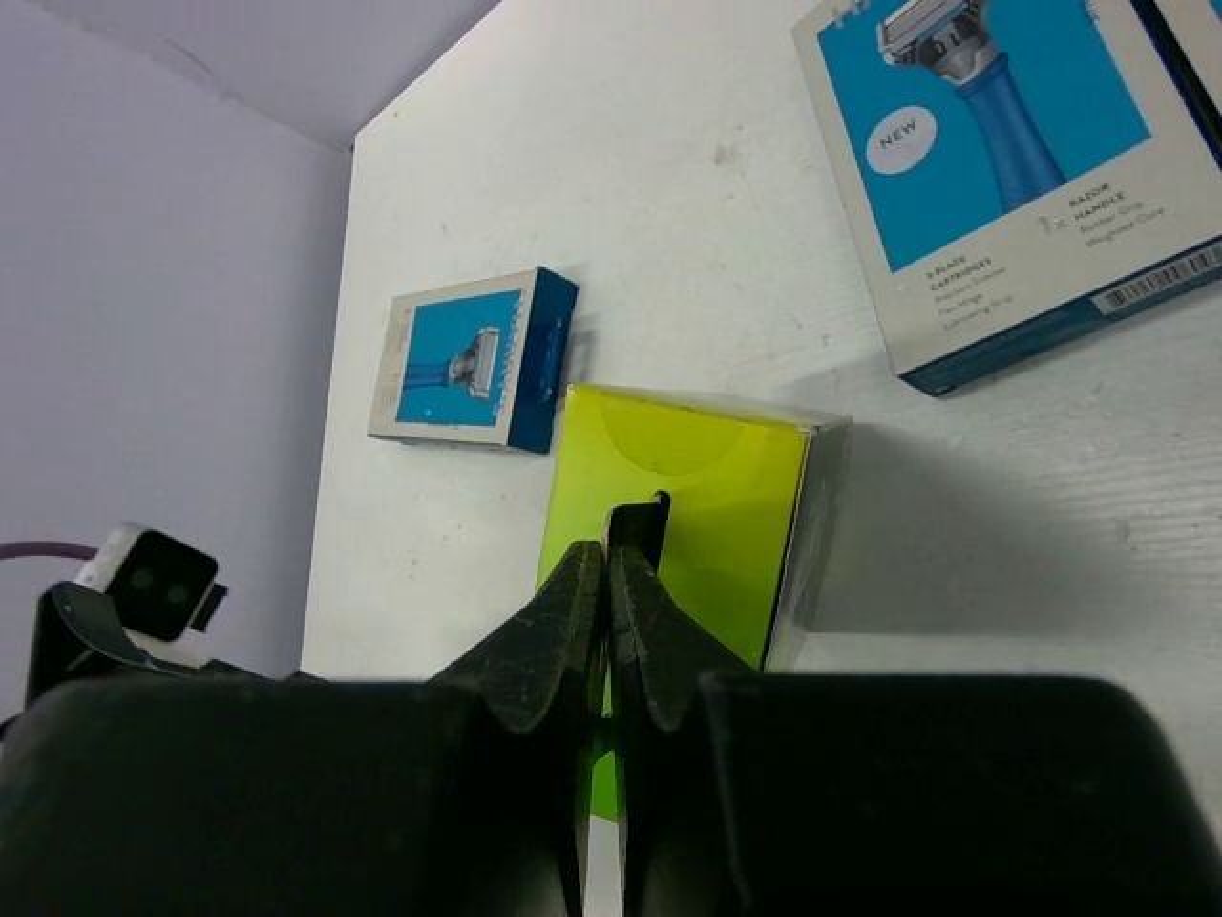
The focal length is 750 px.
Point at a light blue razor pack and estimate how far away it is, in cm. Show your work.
Position in the image: (472, 352)
Opposite edges: (458, 441), (486, 282)
Size in the image = √((486 − 458)² + (441 − 282)²) = 161 px
Actual size ≈ 11.0 cm
Depth = focal length × actual size ÷ size in the image = 750 × 11.0 ÷ 161 = 51.2 cm
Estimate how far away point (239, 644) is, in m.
0.69
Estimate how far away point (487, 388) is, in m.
0.48
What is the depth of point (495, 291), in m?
0.50
